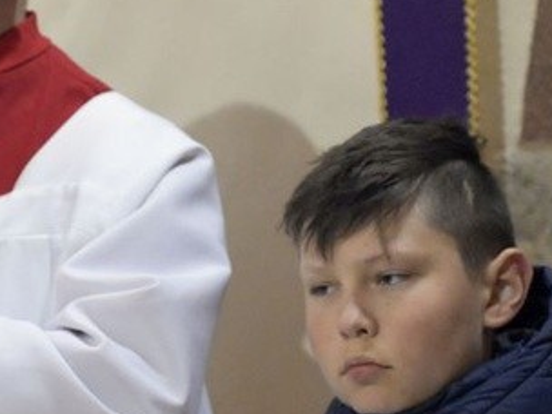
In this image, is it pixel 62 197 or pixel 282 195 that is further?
pixel 282 195

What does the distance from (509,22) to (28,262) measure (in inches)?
65.2

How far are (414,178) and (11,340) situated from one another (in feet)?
2.57

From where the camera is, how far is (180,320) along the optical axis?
649cm

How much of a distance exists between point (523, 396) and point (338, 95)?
127 inches

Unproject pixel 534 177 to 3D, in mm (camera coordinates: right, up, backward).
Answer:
(486, 56, -7907)

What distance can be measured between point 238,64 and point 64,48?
0.40 m

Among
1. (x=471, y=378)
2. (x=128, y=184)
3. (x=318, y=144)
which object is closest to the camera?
(x=471, y=378)

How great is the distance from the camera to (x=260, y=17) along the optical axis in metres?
9.00

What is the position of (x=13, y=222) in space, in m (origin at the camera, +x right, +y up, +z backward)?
(-0.42, -0.02, -6.76)

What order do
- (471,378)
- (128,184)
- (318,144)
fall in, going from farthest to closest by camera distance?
1. (318,144)
2. (128,184)
3. (471,378)

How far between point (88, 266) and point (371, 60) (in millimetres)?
2207

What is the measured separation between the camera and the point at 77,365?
248 inches

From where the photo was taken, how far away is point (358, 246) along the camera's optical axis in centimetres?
569

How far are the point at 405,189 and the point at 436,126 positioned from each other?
276 millimetres

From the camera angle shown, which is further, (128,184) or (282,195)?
(282,195)

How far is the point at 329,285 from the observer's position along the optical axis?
575cm

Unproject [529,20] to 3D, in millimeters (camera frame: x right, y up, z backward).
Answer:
(480, 353, -7998)

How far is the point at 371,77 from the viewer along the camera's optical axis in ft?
28.2

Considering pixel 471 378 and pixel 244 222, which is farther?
pixel 244 222

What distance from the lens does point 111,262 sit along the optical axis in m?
6.50

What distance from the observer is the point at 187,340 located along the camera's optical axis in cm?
650

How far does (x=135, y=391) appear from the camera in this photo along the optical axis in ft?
20.8
